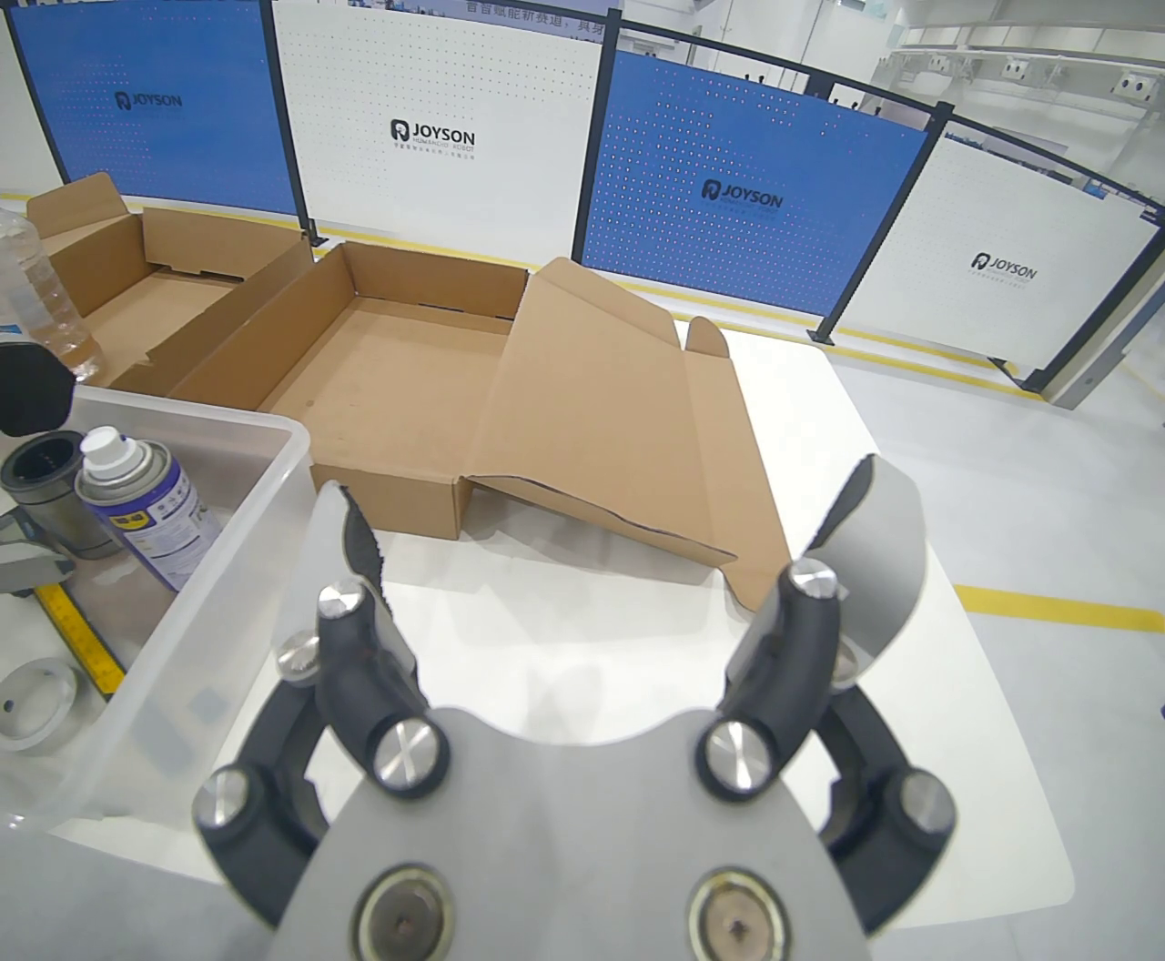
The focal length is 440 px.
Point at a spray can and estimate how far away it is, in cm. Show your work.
Location: (135, 485)
Opposite edges: (114, 530), (179, 466)
Size in pixels = sqrt((179 - 114)^2 + (530 - 466)^2) = 91 px
Physical size: about 4.5 cm
Distance from the camera = focal length * physical size / size in pixels = 440 * 4.5 / 91 = 21.8 cm
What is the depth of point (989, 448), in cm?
196.6
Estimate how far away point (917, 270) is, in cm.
218.3
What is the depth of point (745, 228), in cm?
217.2
